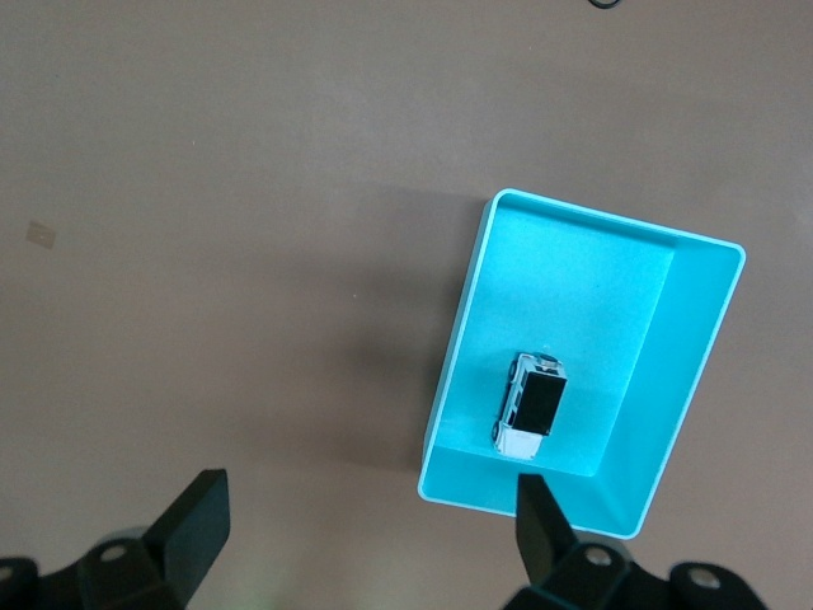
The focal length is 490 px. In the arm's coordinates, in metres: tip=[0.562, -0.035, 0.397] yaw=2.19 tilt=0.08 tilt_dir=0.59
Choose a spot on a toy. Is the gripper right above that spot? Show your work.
Toy: at (532, 407)
Going straight down, the gripper lands at: (397, 289)
Gap right in the picture: about 0.147 m
Gap up in the picture: about -0.123 m
Picture right, in the arm's axes = (cos(yaw), sin(yaw)) = (cos(2.19), sin(2.19)) = (-0.580, 0.814)
Picture up, in the arm's axes = (-sin(yaw), cos(yaw)) = (-0.814, -0.580)
Move = gap right * picture right + gap up * picture up = 0.147 * (-0.580, 0.814) + (-0.123) * (-0.814, -0.580) = (0.015, 0.191) m
Goal = tip + move = (0.562, -0.035) + (0.015, 0.191) = (0.577, 0.156) m
Length of the move = sqrt(0.015^2 + 0.191^2) = 0.192 m
Lined up (within 0.02 m)? 0.192 >= 0.02, so no
